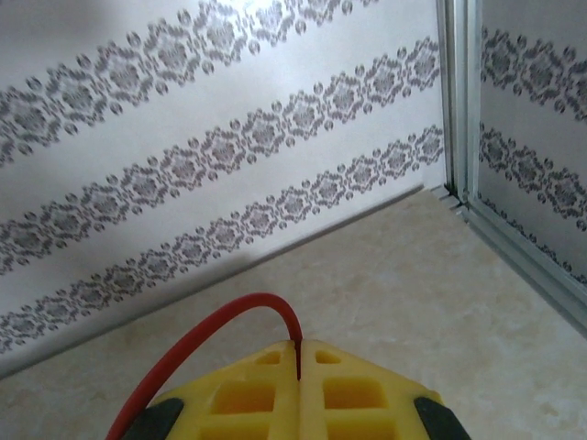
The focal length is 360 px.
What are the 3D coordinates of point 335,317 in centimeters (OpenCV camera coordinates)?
(5.6, 12.7, 49.0)

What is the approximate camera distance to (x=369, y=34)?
44.9cm

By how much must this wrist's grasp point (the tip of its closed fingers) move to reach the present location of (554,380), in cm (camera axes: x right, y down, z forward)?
(26.2, 12.3, 26.6)

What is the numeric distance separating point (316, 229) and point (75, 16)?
426mm

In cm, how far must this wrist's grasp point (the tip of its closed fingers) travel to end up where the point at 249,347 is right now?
43.1

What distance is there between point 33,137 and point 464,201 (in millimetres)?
620

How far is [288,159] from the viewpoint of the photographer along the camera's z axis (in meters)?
0.525

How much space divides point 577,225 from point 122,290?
0.647 meters

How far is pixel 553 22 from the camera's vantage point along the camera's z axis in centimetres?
34.6

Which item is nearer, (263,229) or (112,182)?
(112,182)

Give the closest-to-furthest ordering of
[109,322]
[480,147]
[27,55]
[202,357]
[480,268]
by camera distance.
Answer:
[27,55], [480,268], [202,357], [480,147], [109,322]

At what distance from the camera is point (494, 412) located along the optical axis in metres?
0.356

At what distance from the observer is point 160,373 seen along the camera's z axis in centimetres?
7.0

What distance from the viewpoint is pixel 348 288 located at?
51.7 cm

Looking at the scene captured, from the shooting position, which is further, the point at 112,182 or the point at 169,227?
the point at 169,227

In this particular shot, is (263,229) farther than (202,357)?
Yes

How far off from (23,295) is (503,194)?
74.4 cm

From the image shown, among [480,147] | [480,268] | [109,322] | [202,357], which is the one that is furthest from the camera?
[109,322]

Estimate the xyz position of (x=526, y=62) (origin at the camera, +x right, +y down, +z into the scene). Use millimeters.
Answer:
(259, -180, 398)

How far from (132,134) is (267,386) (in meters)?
0.449

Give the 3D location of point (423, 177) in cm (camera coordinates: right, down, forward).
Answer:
(21.9, -7.9, 61.0)

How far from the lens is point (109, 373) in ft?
1.778

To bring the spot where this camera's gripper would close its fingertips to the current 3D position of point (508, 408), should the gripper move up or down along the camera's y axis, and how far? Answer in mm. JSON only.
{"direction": "down", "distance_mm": 148}

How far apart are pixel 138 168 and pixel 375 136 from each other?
33.9 cm

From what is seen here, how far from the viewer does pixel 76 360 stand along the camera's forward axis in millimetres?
581

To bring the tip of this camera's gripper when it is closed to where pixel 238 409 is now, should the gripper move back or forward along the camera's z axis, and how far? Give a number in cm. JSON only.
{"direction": "back", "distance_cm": 2.1}

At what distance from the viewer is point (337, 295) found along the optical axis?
0.514 metres
